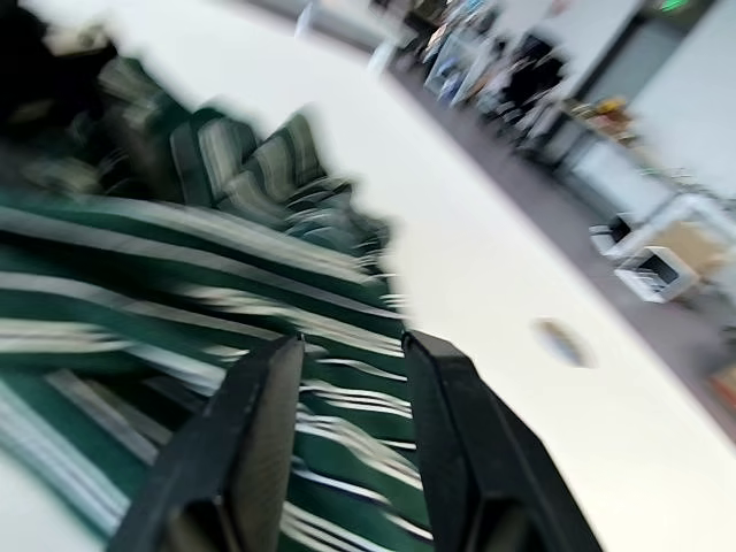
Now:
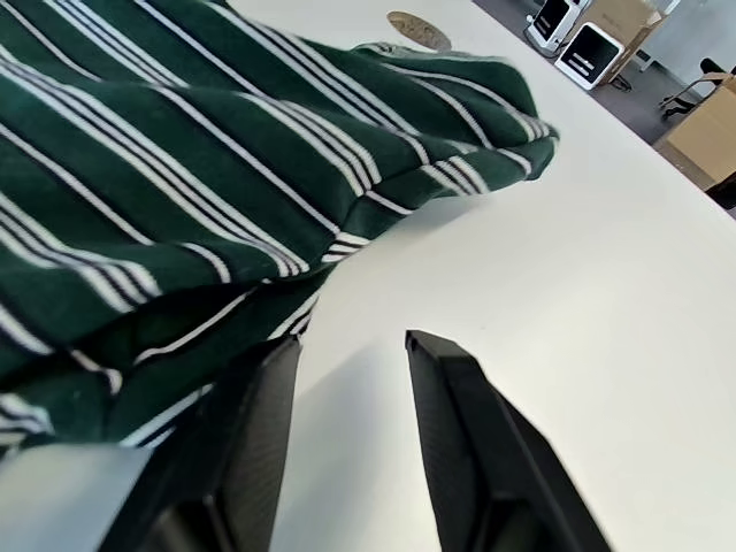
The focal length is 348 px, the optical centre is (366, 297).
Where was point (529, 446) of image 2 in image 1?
on the gripper
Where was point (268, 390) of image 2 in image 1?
on the gripper
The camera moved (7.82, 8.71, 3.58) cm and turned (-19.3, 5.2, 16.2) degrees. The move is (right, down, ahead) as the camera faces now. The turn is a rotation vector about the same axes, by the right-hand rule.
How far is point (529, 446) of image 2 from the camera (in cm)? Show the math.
Match in image 1: it moves with the camera, so can't triangulate
Depth by eye ≈ 6.1 cm
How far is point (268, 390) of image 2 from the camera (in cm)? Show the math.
Match in image 1: it moves with the camera, so can't triangulate
Depth by eye ≈ 7.3 cm
